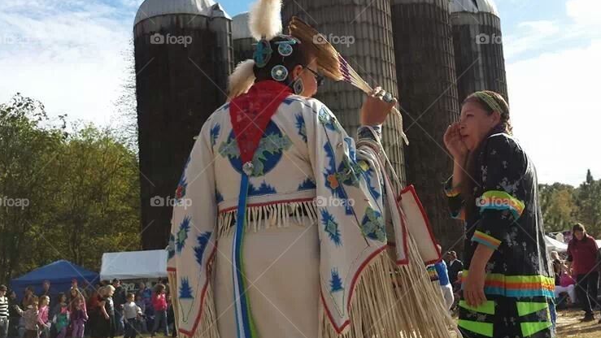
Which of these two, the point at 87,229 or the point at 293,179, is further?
the point at 87,229

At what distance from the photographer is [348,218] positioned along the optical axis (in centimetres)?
257

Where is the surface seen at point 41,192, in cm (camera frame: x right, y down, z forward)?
(-1075, 100, 2874)

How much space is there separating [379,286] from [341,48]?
15188mm

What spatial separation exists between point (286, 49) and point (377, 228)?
0.87 m

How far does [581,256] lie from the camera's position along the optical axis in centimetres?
991

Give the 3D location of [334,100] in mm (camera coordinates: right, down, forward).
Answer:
(818, -1641, 16353)

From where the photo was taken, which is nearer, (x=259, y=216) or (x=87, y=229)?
(x=259, y=216)

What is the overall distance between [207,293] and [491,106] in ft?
5.06

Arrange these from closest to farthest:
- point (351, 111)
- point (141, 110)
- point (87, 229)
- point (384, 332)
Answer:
point (384, 332) < point (351, 111) < point (141, 110) < point (87, 229)

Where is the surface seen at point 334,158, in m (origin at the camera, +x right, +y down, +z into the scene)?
(0.13, -0.04, 2.60)

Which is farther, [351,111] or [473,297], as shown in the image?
[351,111]

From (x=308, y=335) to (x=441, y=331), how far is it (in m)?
0.51

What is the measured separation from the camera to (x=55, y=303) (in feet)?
60.9

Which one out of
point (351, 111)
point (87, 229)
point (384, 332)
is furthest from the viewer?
point (87, 229)

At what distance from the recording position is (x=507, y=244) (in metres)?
2.90

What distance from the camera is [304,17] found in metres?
17.8

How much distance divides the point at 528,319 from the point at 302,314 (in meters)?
0.97

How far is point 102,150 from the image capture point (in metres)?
34.0

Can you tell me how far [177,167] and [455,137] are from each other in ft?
64.2

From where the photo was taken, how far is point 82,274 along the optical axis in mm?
19971

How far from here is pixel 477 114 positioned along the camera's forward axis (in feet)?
10.4

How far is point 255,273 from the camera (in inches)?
103
